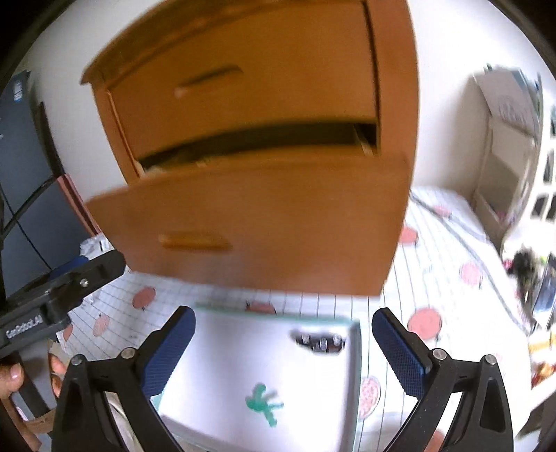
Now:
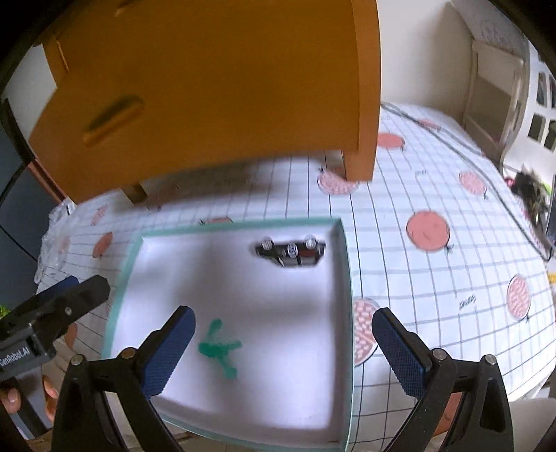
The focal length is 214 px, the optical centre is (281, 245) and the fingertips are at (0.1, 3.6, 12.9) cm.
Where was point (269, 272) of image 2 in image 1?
[303, 354]
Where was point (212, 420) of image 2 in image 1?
out of view
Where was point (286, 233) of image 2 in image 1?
[318, 327]
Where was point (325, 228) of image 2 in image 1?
[346, 326]
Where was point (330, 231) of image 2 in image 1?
[350, 328]
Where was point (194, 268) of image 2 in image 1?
[242, 343]
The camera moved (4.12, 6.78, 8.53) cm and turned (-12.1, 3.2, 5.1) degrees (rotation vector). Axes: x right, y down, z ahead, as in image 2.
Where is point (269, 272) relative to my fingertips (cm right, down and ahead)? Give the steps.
Match in image 1: (303, 354)
Lens distortion: too large to triangulate
Depth by eye ≈ 23.7 cm
Right of the camera = (x − centre x) × depth / focal length = (269 − 281) × 23.7 / 214 = -1.3 cm
Down from the camera = (y − centre y) × depth / focal length = (272 − 245) × 23.7 / 214 = 3.0 cm
Offset = (right, down, depth) − fingertips = (-1.3, 3.0, 23.7) − (0.1, 3.6, 12.9) = (-1.4, -0.6, 10.8) cm
Would closing now pinch that exact spot? no
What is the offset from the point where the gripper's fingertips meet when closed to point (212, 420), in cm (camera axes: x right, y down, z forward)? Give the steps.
Match in image 1: out of view, so can't triangulate
Depth by eye ≈ 15.4 cm
Right of the camera ≈ -7.0 cm
Down from the camera ≈ 17.8 cm
Offset = (right, down, depth) − fingertips = (-7.0, 17.8, 15.4) − (0.1, 3.6, 12.9) = (-7.1, 14.2, 2.5) cm
Would closing now pinch that exact spot? no
